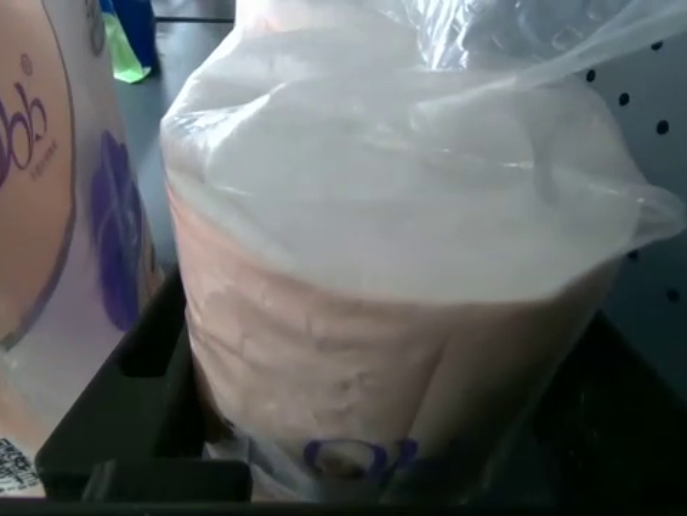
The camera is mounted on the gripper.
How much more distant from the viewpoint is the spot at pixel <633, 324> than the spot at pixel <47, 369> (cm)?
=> 7.9
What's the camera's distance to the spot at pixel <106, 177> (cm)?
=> 16.0
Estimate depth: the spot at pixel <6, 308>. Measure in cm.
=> 11.5
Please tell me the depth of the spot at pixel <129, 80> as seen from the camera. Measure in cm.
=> 44.6
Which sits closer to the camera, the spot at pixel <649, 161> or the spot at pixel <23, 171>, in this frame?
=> spot at pixel <23, 171>
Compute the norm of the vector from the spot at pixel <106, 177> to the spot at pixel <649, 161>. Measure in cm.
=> 21.9
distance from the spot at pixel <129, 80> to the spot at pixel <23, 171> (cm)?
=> 38.6
